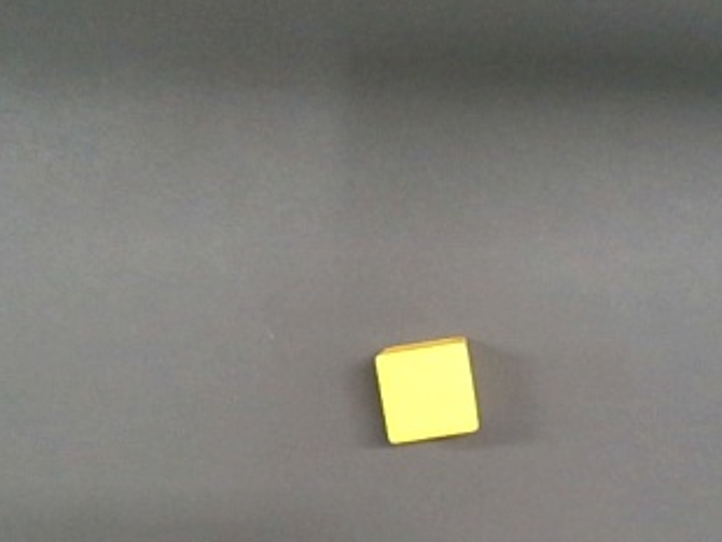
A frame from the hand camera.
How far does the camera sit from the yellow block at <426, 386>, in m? Approximately 0.492 m.
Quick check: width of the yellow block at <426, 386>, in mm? Approximately 49 mm.
